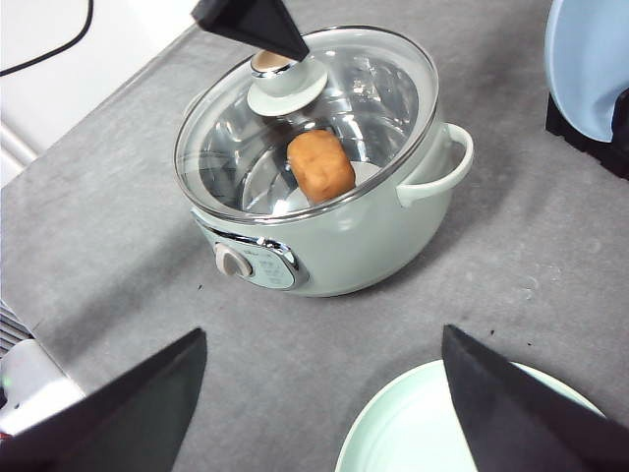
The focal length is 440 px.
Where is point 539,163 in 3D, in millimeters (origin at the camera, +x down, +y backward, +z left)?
(-71, -448, -216)

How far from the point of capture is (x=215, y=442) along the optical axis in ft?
1.250

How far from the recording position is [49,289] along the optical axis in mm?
556

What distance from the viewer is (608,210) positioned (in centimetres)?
39.6

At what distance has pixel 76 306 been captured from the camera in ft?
1.722

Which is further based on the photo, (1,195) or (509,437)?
(1,195)

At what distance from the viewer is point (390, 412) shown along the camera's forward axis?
1.106 feet

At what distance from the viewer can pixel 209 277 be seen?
0.490 metres

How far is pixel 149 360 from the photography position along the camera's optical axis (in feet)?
0.342

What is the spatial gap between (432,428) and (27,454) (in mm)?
310

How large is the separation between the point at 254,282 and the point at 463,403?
0.986ft

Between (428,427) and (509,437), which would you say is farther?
(428,427)

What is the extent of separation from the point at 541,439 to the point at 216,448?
0.357 meters

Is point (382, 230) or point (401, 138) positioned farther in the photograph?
point (401, 138)

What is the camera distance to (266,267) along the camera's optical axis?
1.191 ft

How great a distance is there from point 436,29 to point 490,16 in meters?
0.073

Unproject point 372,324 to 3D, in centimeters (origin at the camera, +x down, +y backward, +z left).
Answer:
(8.1, -40.0, -4.5)

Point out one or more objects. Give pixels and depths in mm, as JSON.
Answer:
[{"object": "steamer", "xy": [393, 221], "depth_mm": 344}, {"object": "green plate", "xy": [433, 433], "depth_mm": 327}, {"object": "orange-brown potato", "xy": [319, 164], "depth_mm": 400}]
